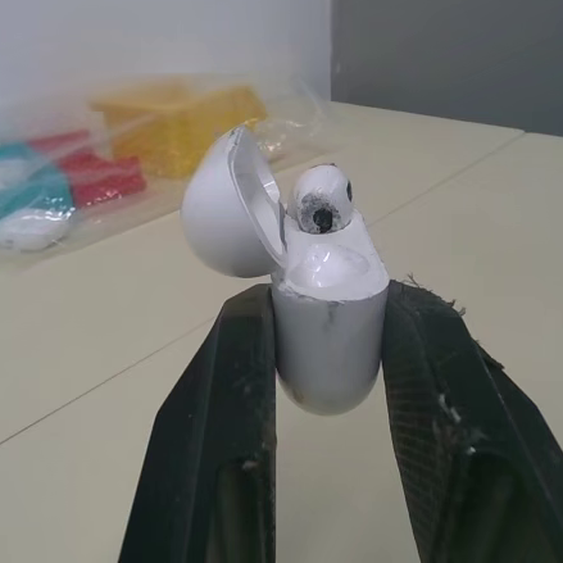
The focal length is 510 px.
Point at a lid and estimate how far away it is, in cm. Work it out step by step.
Pixel: (230, 209)
Edge pixels: (208, 151), (257, 274)
Size in the image = √((257 - 208)² + (274 - 151)²) = 132 px
True size ≈ 2.2 cm
Distance = focal length · true size / size in the image = 510 · 2.2 / 132 = 8.5 cm
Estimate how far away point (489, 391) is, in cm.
6.4
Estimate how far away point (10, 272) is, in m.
0.360
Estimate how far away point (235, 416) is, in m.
0.061
